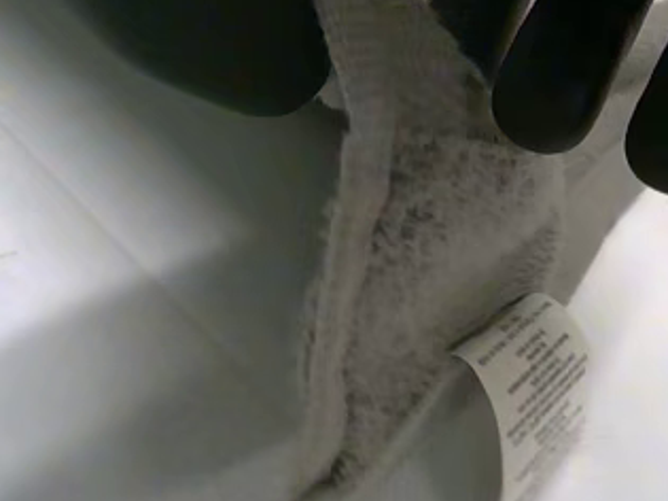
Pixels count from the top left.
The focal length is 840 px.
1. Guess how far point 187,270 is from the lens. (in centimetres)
34.3 cm
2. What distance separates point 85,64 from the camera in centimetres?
38.9 cm
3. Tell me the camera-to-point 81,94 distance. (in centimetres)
37.8 cm
